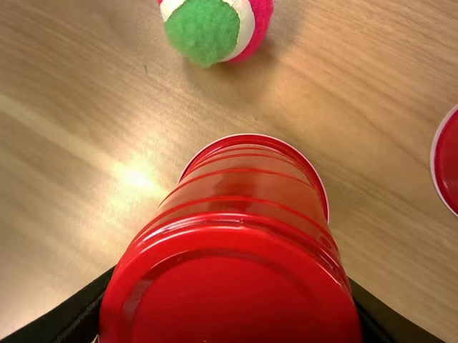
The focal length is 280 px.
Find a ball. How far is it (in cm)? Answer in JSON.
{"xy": [212, 31], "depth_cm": 13.9}
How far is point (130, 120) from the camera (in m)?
0.204
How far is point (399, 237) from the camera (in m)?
0.187
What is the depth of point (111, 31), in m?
0.204
